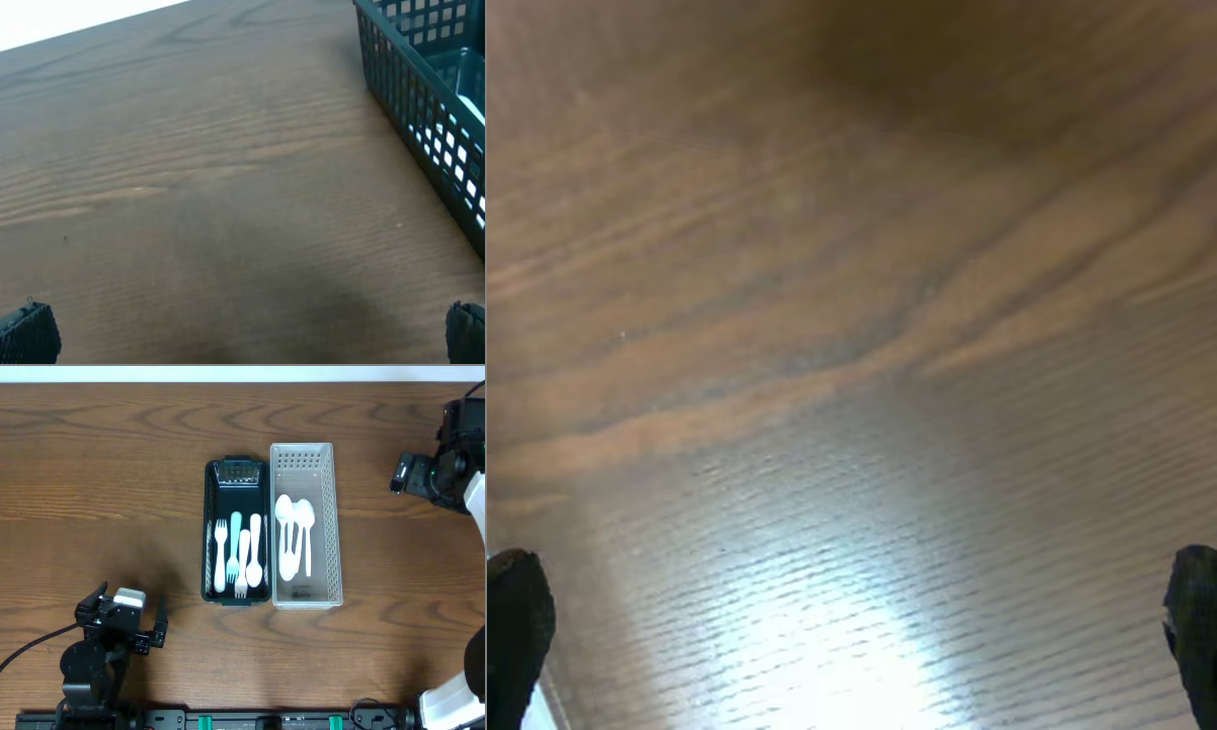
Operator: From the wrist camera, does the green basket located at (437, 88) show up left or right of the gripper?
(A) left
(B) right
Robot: B
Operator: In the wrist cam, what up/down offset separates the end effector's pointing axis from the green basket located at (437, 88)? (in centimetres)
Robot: Up by 1.9cm.
